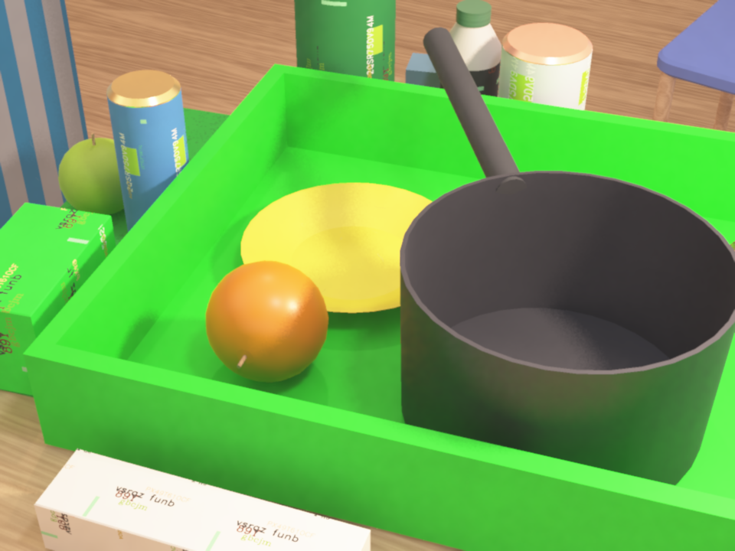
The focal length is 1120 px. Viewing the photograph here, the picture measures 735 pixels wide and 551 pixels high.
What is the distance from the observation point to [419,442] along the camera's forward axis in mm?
604

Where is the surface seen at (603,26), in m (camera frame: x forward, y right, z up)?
(3.127, 0.660, 0.696)

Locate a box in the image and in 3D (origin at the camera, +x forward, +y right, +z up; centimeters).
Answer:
[43, 275], at (72.9, -21.1, 0.0)

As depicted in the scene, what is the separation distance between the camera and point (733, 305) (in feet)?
2.13

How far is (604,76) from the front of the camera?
2.88 metres

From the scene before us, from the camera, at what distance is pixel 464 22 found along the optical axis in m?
0.96

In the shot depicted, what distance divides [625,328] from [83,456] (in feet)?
1.23

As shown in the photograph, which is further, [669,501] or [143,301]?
[143,301]

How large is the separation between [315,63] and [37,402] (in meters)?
0.41

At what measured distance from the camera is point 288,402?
628mm

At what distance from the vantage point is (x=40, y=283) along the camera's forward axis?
0.72 meters

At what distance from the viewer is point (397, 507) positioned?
2.087ft

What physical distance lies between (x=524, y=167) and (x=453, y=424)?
348 millimetres

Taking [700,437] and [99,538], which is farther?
[700,437]

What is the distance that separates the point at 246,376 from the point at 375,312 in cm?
12.4

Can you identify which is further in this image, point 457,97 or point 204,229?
point 204,229

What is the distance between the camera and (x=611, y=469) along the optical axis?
62.6 centimetres

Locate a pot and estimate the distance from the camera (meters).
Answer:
(561, 308), 0.797 meters

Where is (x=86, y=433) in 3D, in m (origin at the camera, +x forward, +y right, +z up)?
(0.687, -0.173, -0.097)
